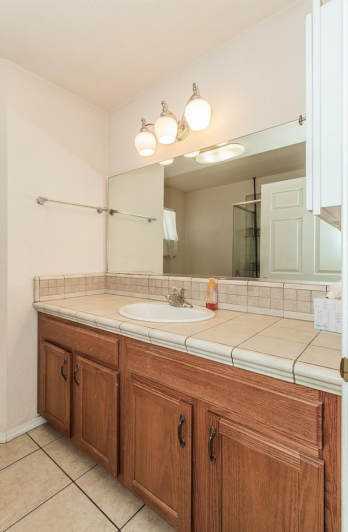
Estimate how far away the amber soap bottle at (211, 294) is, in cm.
152.2
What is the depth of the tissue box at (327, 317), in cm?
84.5
